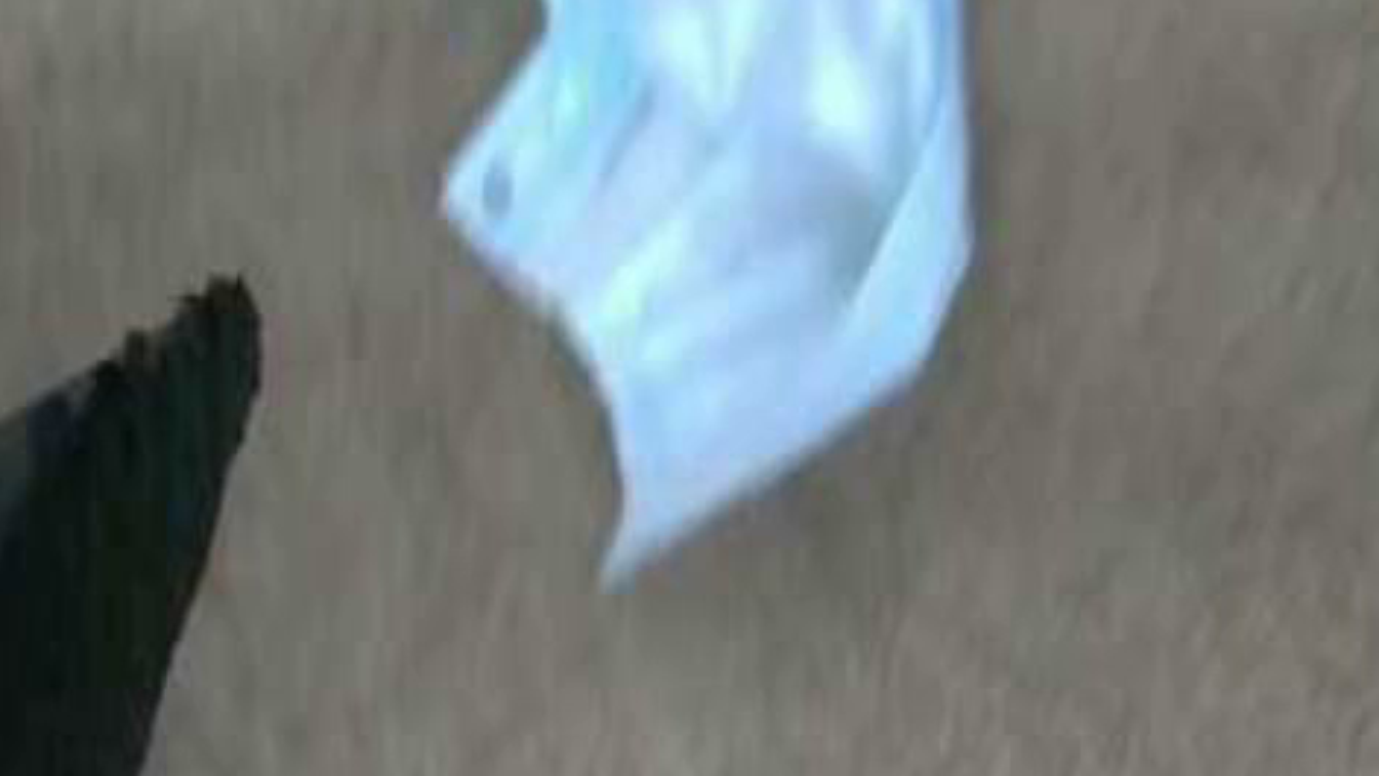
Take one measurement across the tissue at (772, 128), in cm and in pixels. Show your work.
Real size ≈ 10.8 cm
Edges: (443, 200), (967, 86)
Apparent size = √((967 − 443)² + (200 − 86)²) = 536 px
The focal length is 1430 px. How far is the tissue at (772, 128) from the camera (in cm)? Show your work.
Depth = focal length × real size / apparent size = 1430 × 10.8 / 536 = 28.8 cm
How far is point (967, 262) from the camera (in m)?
0.287
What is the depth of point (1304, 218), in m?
0.277
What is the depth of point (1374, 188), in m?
0.275
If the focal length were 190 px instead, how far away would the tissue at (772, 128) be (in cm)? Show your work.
Depth = focal length × real size / apparent size = 190 × 10.8 / 536 = 3.8 cm
